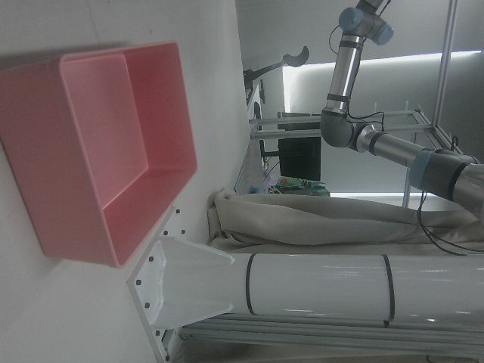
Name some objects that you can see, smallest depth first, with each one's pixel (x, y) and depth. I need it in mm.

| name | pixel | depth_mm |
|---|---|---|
| pink plastic bin | [98, 145] | 536 |
| beige fabric cloth | [249, 223] | 1034 |

